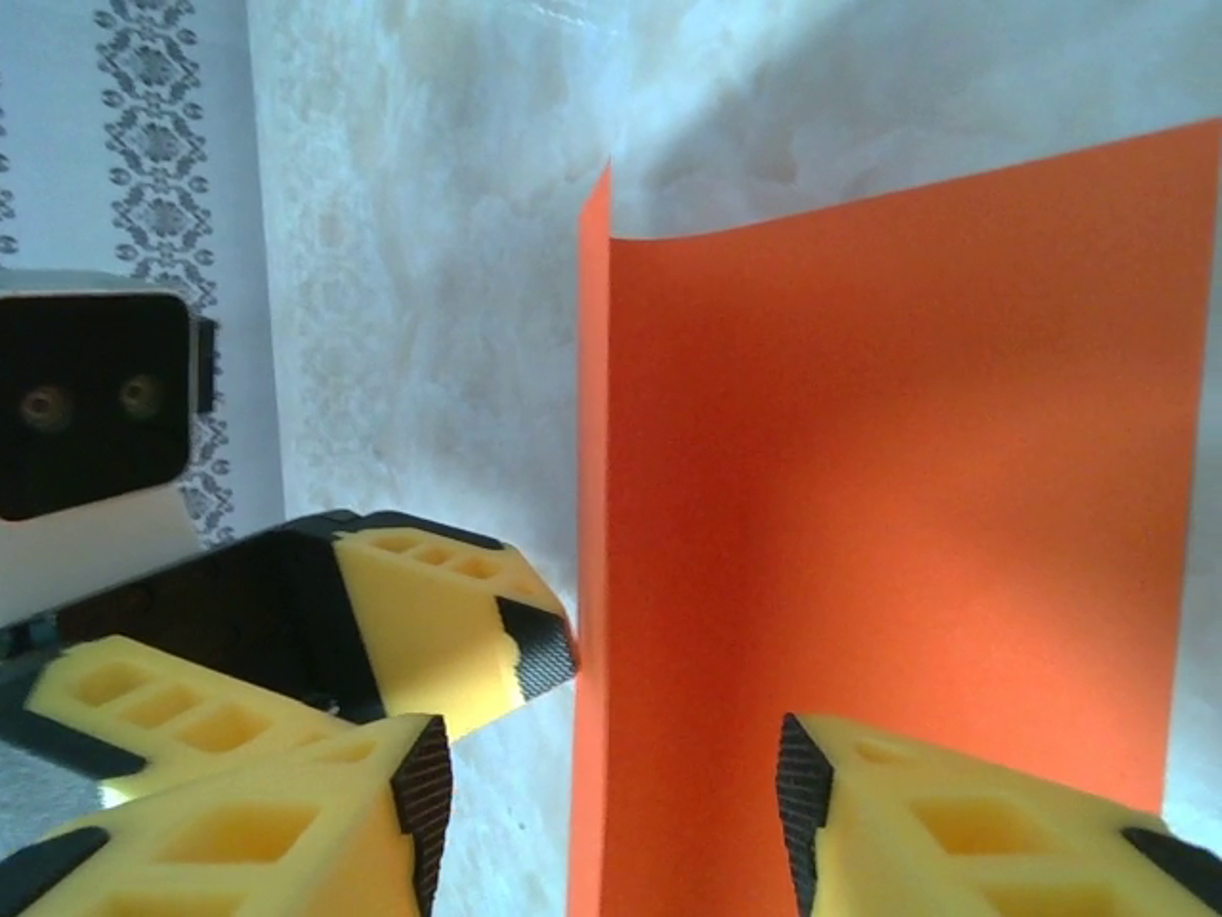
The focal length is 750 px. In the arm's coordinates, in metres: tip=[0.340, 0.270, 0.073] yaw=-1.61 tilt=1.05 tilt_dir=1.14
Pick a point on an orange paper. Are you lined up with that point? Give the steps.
Orange paper: at (888, 428)
Spot straight below the gripper: (921, 654)
Gap right in the picture ≈ -0.007 m
Gap up in the picture ≈ 0.038 m
Picture right, in the arm's axes = (cos(yaw), sin(yaw)) = (cos(-1.61), sin(-1.61)) = (-0.039, -0.999)
Picture up, in the arm's axes = (-sin(yaw), cos(yaw)) = (0.999, -0.039)
Move = gap right * picture right + gap up * picture up = -0.007 * (-0.039, -0.999) + 0.038 * (0.999, -0.039) = (0.038, 0.006) m
Goal = tip + move = (0.340, 0.270) + (0.038, 0.006) = (0.378, 0.276) m
Distance to move = sqrt(0.038^2 + 0.006^2) = 0.038 m
Lined up (within 0.02 m)? 0.038 >= 0.02, so no
